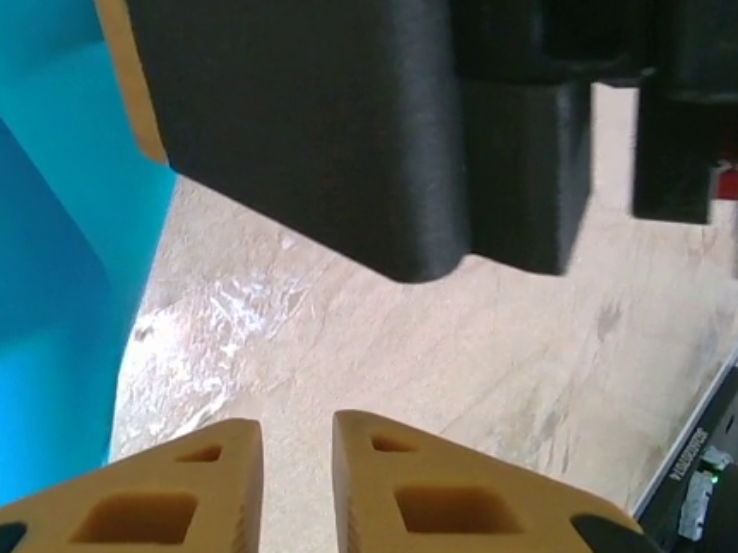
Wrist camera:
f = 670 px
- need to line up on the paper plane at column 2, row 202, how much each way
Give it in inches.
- Left 1.8 inches, up 0.9 inches.
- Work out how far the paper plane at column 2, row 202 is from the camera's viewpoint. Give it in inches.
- 4.2 inches.
